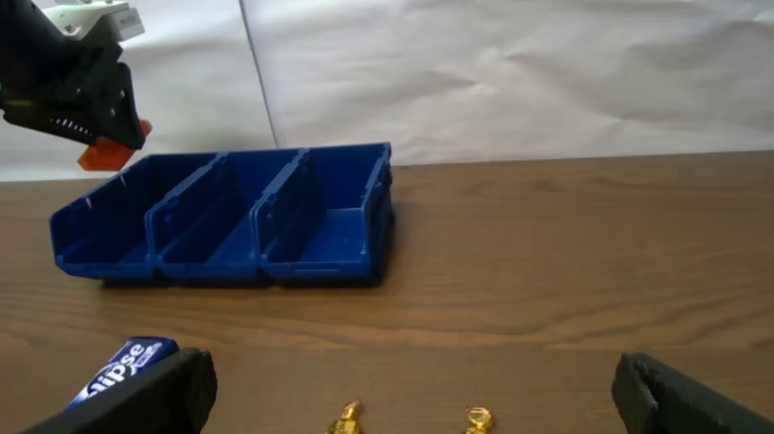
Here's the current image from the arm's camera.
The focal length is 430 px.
Operator: Figure out whether the box at (104,154) lies left or right of the hand. Tell me briefly.
Robot: Left, no doubt.
Operator: Report the distance the box at (104,154) lies ahead of the fingertips along the gripper's heading. Tell me briefly.
Robot: 28.9 centimeters in the pointing direction.
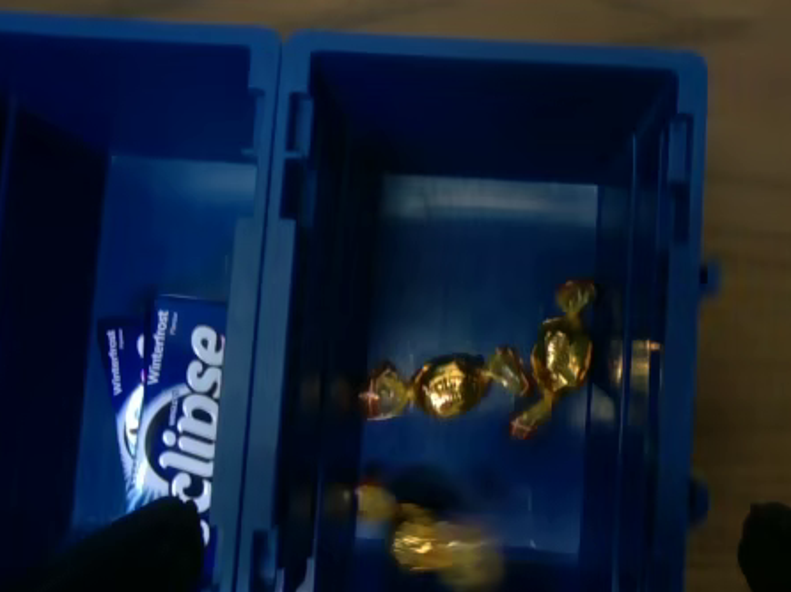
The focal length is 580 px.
Operator: Figure out whether the blue pack at (171,417) lies left or right of the hand. Tell me briefly.
Robot: Left, no doubt.
Operator: Report the distance the blue pack at (171,417) lies ahead of the fingertips along the gripper's heading. Tell me briefly.
Robot: 5.4 centimeters in the pointing direction.
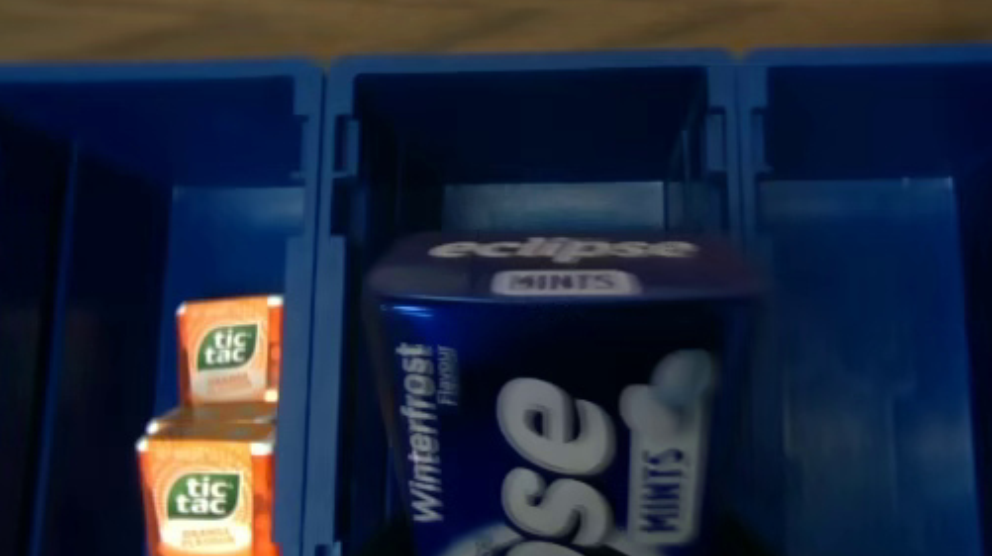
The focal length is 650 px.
Operator: Figure out whether the blue tray at (731,78) lies left or right of the hand. Tell me briefly.
Robot: Right, no doubt.
Operator: Report the distance the blue tray at (731,78) lies ahead of the fingertips along the gripper's heading. Tell me briefly.
Robot: 8.9 centimeters in the pointing direction.
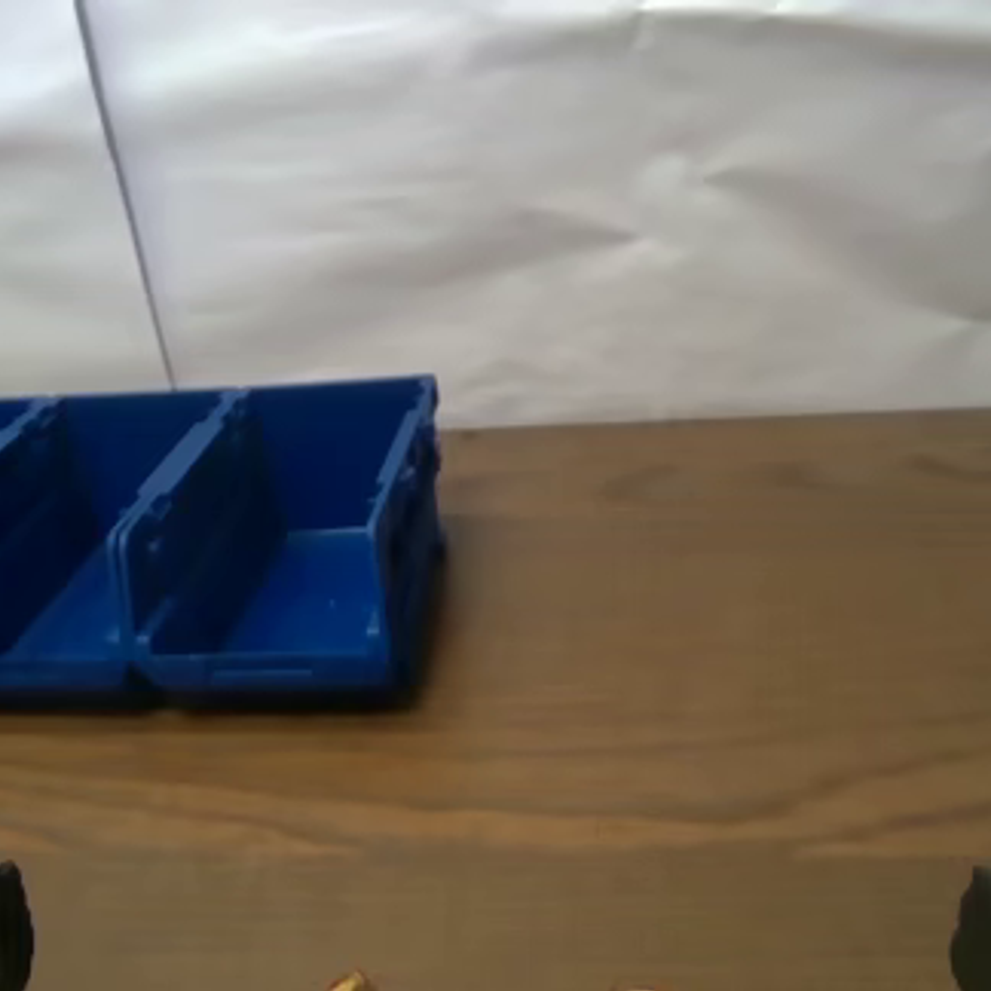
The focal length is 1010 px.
Operator: Figure out whether the tray at (408,521) lies left or right of the hand. Tell me briefly.
Robot: Left, no doubt.
Operator: Report the distance the tray at (408,521) lies ahead of the fingertips along the gripper's heading. Tell me briefly.
Robot: 28.9 centimeters in the pointing direction.
